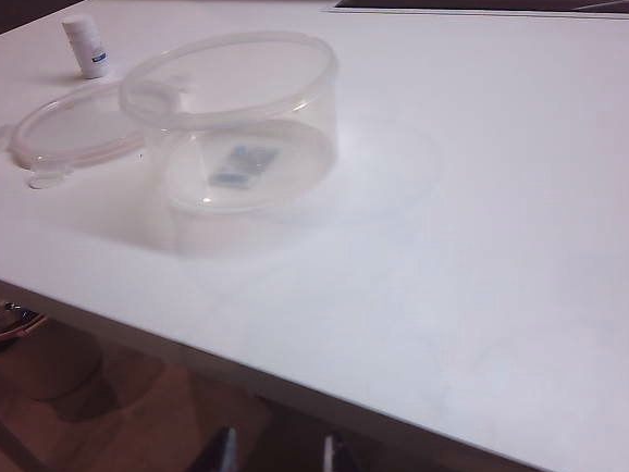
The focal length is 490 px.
Prompt: Farther one, the surface at column 328, row 193 or the surface at column 406, row 356?
Response: surface at column 328, row 193

Prompt: Estimate the camera's range to the surface at column 454, row 146. (Unit: centimeters) Leave out the unit.
Response: 38.0

Prompt: Is the surface at column 498, row 160 more than 20 centimetres from where the picture was taken? Answer yes or no.
Response: Yes

